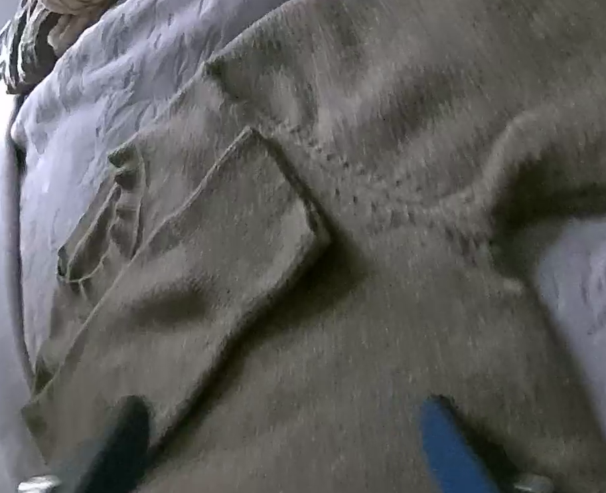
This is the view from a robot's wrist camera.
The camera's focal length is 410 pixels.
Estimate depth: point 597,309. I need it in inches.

3.6 inches

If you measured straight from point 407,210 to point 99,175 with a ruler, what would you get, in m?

0.262 metres

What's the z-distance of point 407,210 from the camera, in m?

0.135 metres

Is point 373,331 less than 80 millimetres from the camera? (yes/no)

No

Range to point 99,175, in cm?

29.9 centimetres

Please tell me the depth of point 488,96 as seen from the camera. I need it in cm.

11.9 centimetres

